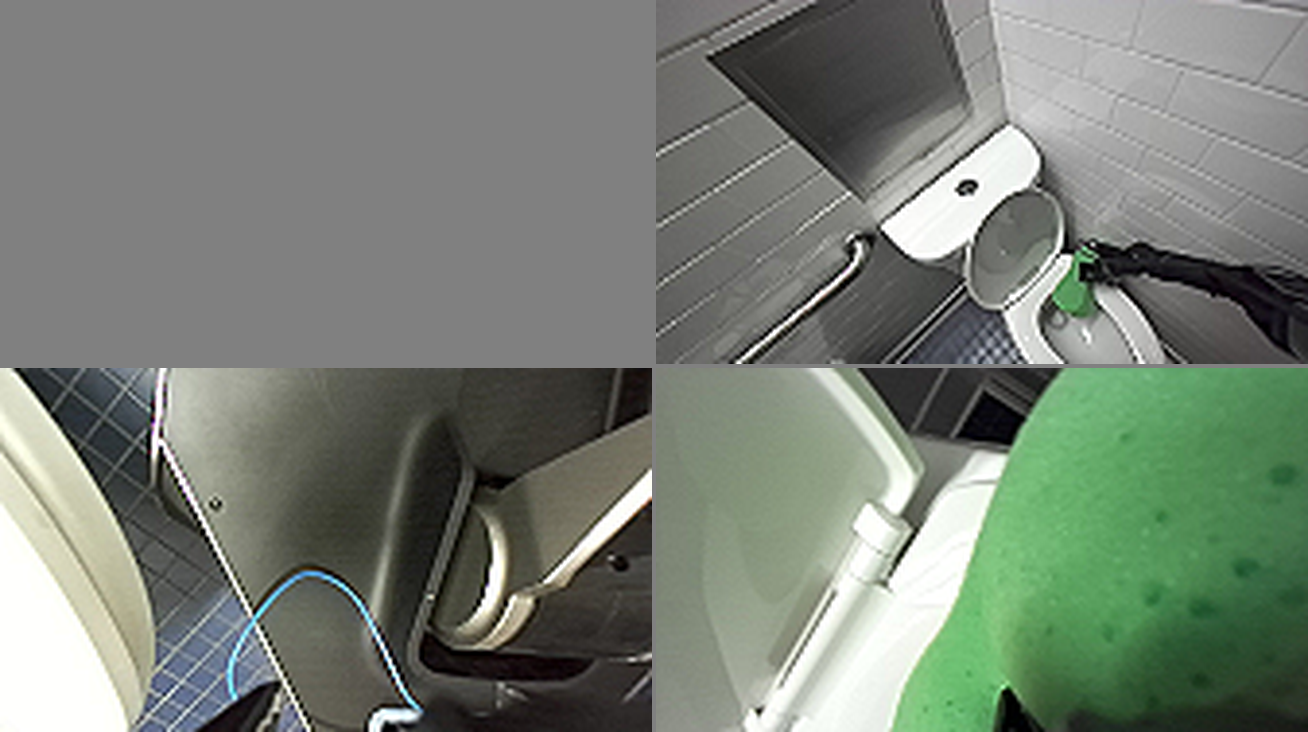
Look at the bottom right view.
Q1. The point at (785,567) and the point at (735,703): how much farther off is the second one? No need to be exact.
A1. 4 cm

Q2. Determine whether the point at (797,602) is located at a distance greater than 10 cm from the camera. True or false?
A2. true

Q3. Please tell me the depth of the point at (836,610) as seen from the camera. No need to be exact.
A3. 22 cm

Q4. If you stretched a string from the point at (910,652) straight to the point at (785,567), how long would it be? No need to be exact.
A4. 9 cm

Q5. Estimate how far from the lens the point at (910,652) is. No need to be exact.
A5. 21 cm

